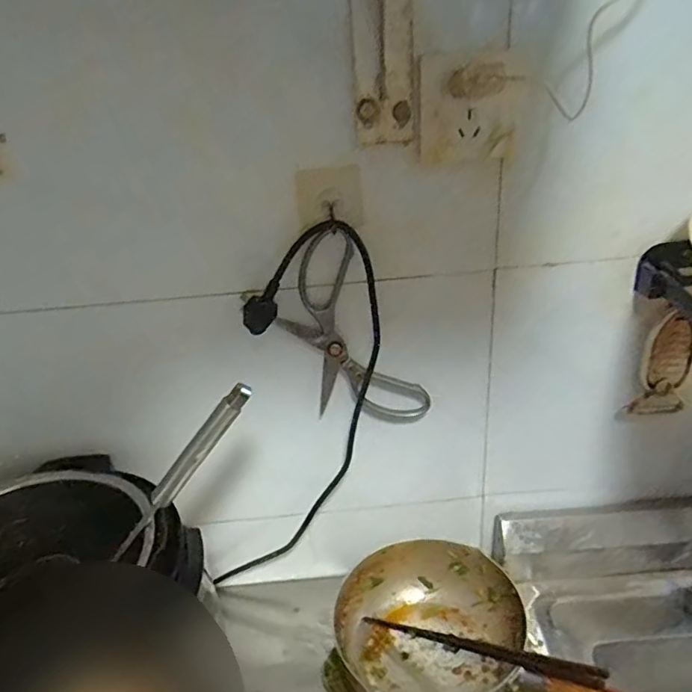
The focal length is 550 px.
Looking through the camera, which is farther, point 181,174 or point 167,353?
point 167,353

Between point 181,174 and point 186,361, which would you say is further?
point 186,361

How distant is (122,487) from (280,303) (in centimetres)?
23.6

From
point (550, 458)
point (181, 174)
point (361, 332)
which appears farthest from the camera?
point (550, 458)

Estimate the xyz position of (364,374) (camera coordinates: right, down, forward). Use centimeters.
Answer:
(1.9, 3.0, 57.3)

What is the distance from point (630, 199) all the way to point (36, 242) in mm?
635

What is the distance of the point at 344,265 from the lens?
52.5cm

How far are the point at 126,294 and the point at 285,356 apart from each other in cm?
16.7

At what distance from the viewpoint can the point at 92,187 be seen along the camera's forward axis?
1.621 ft

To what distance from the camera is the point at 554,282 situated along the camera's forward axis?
533mm

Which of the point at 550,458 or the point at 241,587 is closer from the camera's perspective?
the point at 550,458

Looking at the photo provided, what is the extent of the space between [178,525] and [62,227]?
298 millimetres

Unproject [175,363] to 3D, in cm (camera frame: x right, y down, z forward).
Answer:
(-17.6, 1.8, 57.0)

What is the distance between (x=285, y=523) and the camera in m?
0.662

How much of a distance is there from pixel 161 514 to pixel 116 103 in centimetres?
36.5

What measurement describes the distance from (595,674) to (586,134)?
0.528m

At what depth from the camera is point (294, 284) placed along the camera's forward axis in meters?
0.530

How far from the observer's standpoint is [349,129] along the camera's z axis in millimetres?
477

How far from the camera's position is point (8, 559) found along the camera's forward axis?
534 mm

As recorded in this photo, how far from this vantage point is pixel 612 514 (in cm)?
68.1

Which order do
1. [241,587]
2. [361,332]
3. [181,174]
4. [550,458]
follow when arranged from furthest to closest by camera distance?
[241,587], [550,458], [361,332], [181,174]

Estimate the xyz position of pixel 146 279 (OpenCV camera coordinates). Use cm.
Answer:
(-19.4, -6.4, 53.5)

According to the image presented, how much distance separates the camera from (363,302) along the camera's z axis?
0.536 m
